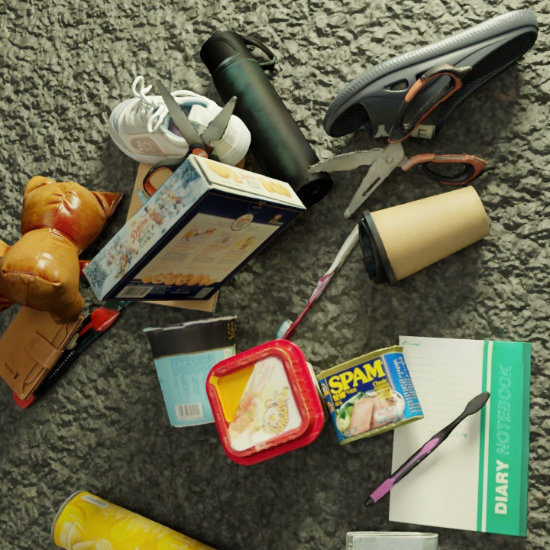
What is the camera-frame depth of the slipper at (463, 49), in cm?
80.3
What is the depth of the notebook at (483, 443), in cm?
78.4
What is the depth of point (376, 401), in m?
0.756
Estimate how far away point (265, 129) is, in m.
0.842
